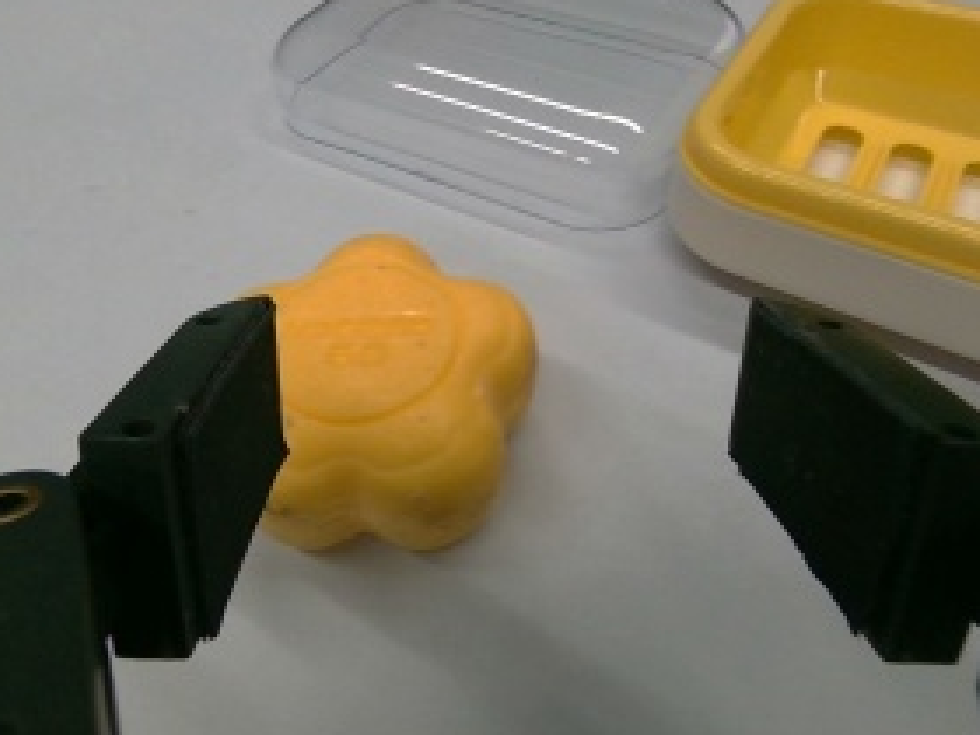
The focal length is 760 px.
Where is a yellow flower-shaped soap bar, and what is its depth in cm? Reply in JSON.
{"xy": [404, 341], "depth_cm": 13.7}
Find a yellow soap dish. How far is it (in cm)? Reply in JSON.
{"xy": [936, 145], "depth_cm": 19.7}
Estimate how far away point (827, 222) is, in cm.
15.4
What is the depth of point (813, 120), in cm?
20.8
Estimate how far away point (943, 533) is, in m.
0.069
